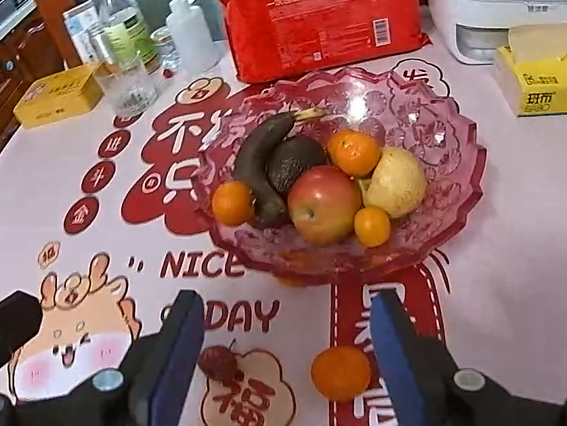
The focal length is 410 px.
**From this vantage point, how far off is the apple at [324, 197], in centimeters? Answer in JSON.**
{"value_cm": 35.6}

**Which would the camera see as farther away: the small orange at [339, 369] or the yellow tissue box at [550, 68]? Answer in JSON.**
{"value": "yellow tissue box"}

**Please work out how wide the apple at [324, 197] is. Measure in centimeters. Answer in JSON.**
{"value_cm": 6.7}

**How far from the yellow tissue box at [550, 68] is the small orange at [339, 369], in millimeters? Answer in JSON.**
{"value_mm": 422}

